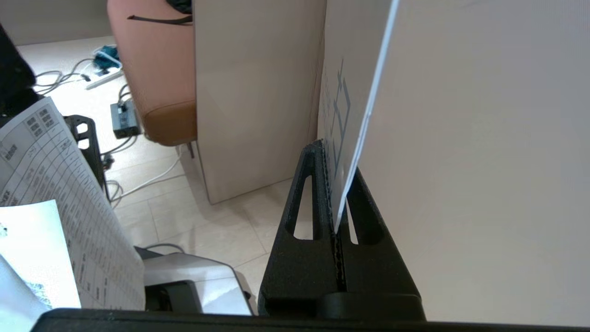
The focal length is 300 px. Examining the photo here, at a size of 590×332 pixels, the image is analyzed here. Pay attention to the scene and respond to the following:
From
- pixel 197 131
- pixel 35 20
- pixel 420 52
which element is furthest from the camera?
pixel 35 20

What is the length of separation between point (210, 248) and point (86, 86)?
121.8 centimetres

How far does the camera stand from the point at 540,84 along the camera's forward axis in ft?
1.042

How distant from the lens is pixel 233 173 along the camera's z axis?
104.4 cm

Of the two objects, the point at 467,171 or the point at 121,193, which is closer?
the point at 467,171

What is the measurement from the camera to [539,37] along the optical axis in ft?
0.985

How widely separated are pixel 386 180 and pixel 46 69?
1994mm

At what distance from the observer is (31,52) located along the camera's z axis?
178.1 cm

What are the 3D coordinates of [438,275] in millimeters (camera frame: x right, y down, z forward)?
(282, 216, 579)

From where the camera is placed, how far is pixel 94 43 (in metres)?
1.886

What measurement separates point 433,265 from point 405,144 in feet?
0.843

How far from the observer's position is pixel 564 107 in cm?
31.2

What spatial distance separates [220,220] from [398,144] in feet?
2.439

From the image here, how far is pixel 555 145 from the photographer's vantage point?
13.19 inches

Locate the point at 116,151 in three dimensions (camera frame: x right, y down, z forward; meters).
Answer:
(-0.762, -0.061, 1.266)

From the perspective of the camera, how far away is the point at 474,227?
46.8cm

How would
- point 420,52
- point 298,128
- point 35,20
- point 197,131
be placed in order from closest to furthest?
point 420,52, point 197,131, point 298,128, point 35,20

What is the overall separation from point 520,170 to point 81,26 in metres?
2.395

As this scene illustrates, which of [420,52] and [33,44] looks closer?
[420,52]

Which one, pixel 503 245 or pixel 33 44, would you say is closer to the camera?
pixel 503 245

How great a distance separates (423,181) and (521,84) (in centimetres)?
21.3

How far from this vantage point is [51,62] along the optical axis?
1716mm

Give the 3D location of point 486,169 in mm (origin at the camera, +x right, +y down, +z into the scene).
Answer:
(267, 5, 410)
